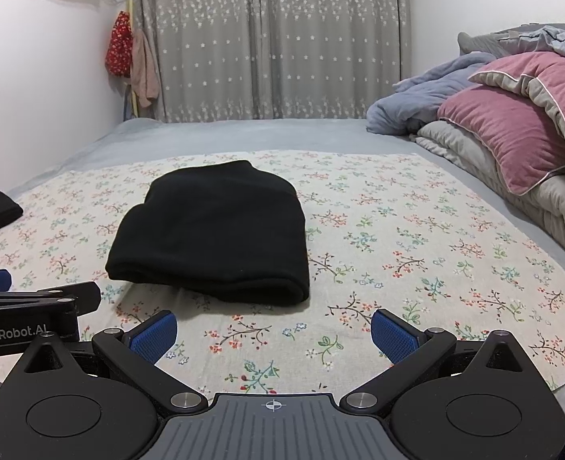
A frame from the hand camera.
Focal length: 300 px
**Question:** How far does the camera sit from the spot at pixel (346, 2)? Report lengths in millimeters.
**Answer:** It's 1831 millimeters away.

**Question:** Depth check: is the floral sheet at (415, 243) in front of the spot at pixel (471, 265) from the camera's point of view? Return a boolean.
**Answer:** false

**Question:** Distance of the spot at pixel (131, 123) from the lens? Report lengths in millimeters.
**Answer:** 1405 millimeters.

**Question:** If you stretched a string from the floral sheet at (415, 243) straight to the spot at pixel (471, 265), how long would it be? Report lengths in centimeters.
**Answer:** About 7.9 centimeters, straight-line.

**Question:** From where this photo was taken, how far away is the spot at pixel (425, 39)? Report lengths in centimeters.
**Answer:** Looks like 173.1 centimeters.

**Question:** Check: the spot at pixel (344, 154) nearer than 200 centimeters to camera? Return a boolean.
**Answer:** true

